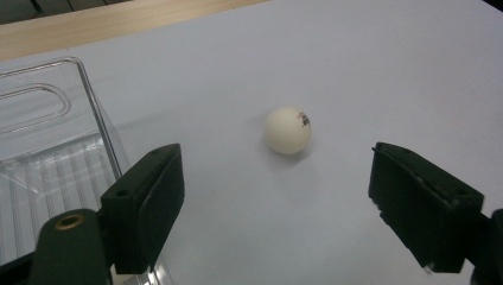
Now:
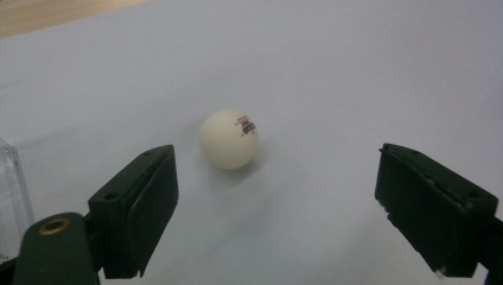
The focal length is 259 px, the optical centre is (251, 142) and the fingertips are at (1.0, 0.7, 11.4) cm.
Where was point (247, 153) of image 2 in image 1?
[302, 141]
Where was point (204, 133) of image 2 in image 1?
[269, 123]
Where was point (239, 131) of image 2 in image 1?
[300, 122]
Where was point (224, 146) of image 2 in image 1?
[288, 134]
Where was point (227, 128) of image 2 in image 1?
[290, 120]
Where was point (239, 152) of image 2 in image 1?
[297, 140]
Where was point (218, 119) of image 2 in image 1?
[283, 112]
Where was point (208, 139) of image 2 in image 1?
[271, 128]
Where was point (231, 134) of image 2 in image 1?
[294, 125]
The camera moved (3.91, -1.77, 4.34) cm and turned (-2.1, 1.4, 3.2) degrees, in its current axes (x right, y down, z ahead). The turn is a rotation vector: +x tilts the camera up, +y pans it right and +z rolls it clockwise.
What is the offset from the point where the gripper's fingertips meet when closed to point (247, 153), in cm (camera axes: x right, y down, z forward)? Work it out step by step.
Same point in image 1: (302, 141)
Lens distortion: small
With the camera's turn undone = (302, 141) rotated by (2.1, -1.4, -3.2) degrees = (295, 129)
Parallax in x = 295 - 247 = 48 px
Pixels from centre = 295 - 251 = 44 px
Depth = (focal length * move right - pixels from centre * move ahead) / parallax = (259 * 3.91 - 44 * 4.34) / 48 = (1012.69 - 190.96) / 48 = 821.73 / 48 = 17.1 cm
Right of the camera = (x - centre x) * depth / focal length = (247 - 251) * 17.1 / 259 = -0.3 cm
Down from the camera = (y - centre y) * depth / focal length = (153 - 142) * 17.1 / 259 = 0.7 cm
From the fingertips = (right, down, depth) - fingertips = (-0.3, 0.7, 17.1) - (1.0, 0.7, 11.4) = (-1.3, 0.0, 5.7) cm
Would the fingertips close on that exact spot? no
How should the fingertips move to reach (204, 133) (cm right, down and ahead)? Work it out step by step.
Same point in image 1: (269, 123)
Lens distortion: small
With the camera's turn undone = (269, 123) rotated by (2.1, -1.4, -3.2) degrees = (261, 113)
Parallax in x = 261 - 204 = 57 px
Pixels from centre = 261 - 251 = 10 px
Depth = (focal length * move right - pixels from centre * move ahead) / parallax = (259 * 3.91 - 10 * 4.34) / 57 = (1012.69 - 43.4) / 57 = 969.29 / 57 = 17.0 cm
Right of the camera = (x - centre x) * depth / focal length = (204 - 251) * 17.0 / 259 = -3.1 cm
Down from the camera = (y - centre y) * depth / focal length = (133 - 142) * 17.0 / 259 = -0.6 cm
From the fingertips = (right, down, depth) - fingertips = (-3.1, -0.6, 17.0) - (1.0, 0.7, 11.4) = (-4.1, -1.3, 5.6) cm
Would the fingertips close on that exact spot? no
